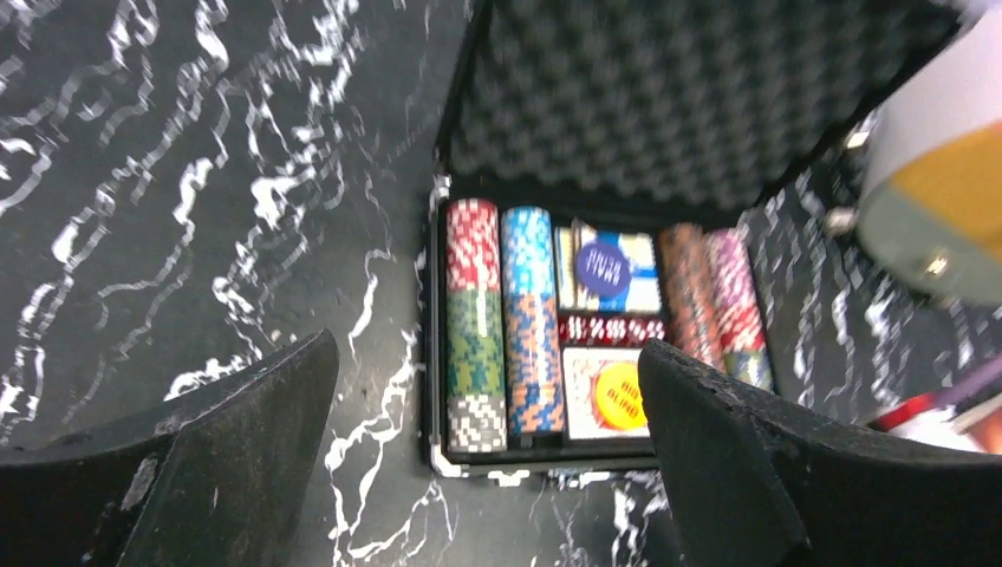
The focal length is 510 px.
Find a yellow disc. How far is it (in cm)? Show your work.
Location: (616, 398)
Opposite edges: (610, 363), (622, 430)
Size in the image = √((622 − 610)² + (430 − 363)²) = 68 px
Actual size ≈ 4.9 cm
Distance = focal length × actual size ÷ size in the image = 510 × 4.9 ÷ 68 = 36.8 cm
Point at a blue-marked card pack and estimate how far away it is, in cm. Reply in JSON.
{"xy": [643, 252], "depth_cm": 43.4}
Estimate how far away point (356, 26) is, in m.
0.447
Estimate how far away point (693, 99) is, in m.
0.352
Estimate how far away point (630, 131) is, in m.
0.373
